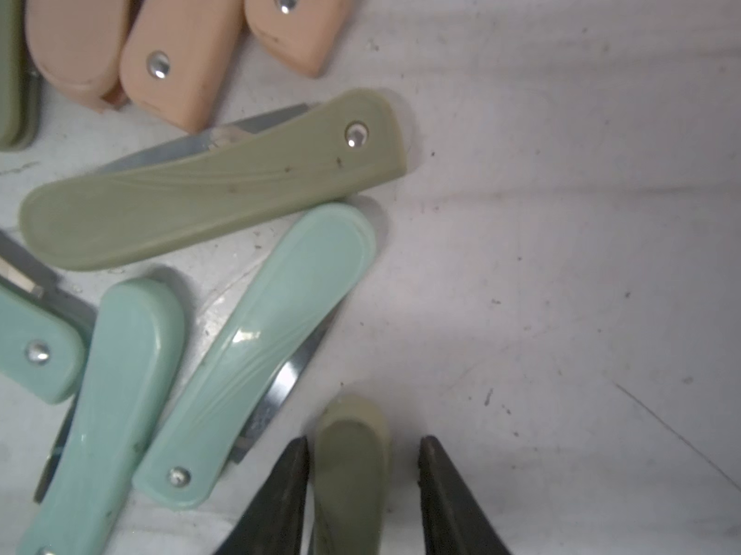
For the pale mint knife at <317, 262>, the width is 1.8 cm.
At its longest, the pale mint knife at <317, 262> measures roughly 9.3 cm.
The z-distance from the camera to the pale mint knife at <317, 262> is 8.0 cm.
